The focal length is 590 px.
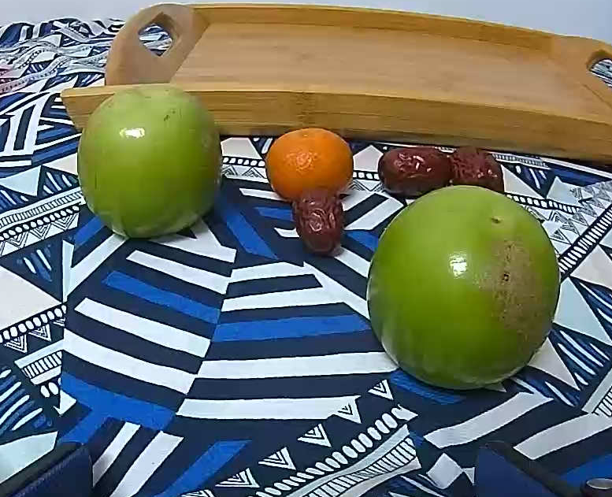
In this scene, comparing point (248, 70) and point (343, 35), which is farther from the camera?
point (343, 35)

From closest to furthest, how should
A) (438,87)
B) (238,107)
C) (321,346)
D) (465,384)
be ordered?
(465,384) < (321,346) < (238,107) < (438,87)

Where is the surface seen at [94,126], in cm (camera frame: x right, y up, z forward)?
(-7.5, 4.5, 19.9)

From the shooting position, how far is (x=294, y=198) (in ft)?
0.76

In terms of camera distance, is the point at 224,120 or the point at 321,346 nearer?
the point at 321,346

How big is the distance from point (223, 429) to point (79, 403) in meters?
0.04

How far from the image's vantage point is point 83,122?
0.28m

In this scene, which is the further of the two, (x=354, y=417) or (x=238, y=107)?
(x=238, y=107)

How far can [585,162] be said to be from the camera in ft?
0.98

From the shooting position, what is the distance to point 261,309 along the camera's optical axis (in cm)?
19.4

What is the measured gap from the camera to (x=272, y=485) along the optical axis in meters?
0.14

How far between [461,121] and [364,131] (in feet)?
0.16

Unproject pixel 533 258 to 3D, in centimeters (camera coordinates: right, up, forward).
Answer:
(6.0, -0.2, 14.8)

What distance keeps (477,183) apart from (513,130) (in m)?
0.07

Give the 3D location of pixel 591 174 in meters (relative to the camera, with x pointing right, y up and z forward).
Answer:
(0.152, 0.042, 0.287)

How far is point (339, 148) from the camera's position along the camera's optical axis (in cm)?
23.3

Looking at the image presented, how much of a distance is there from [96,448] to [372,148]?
195mm

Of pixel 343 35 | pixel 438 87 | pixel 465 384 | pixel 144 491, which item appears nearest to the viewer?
pixel 144 491

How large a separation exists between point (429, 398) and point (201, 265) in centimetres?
9.4

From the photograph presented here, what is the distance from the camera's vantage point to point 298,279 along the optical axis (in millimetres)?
206

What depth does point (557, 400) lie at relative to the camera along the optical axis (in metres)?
0.17

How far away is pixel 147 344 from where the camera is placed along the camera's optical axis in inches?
7.08

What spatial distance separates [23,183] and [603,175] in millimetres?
297
